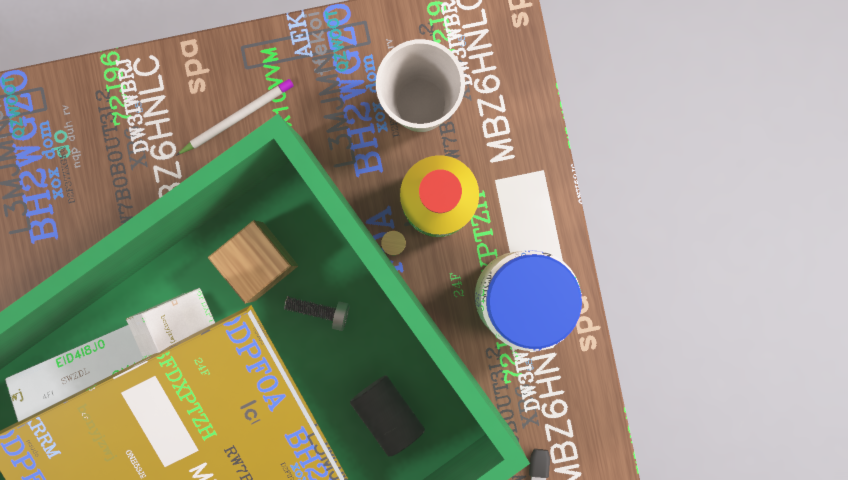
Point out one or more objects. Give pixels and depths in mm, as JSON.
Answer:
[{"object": "bolt", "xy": [320, 311], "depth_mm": 746}, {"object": "coin", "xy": [393, 243], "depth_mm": 765}]

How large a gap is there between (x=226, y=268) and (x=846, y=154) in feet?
4.191

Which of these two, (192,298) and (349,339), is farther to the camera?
(349,339)

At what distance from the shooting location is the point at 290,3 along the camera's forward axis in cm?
162.6

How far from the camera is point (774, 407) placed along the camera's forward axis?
1609mm

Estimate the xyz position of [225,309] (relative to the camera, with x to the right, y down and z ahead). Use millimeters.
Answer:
(-163, 57, 763)

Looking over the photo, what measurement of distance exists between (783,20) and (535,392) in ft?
3.724

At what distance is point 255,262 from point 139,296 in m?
0.117

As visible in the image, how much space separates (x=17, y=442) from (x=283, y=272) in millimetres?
222

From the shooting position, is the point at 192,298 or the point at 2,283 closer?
the point at 192,298

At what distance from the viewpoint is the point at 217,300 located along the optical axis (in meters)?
0.763

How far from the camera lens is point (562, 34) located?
1.624 m

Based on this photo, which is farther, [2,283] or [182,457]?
[2,283]

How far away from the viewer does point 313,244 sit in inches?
30.08

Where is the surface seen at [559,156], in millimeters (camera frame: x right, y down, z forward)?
(112, -69, 769)

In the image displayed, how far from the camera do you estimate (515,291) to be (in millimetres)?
654

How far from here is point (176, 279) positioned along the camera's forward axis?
76.3 centimetres

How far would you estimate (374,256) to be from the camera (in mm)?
647
